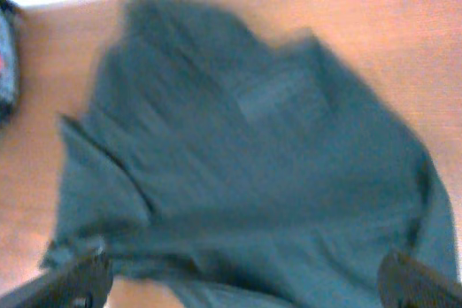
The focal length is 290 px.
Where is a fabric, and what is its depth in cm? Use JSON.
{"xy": [251, 181], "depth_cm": 36.9}
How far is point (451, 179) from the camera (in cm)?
29.8
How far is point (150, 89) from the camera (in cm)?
43.8
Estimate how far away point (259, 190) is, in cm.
36.4
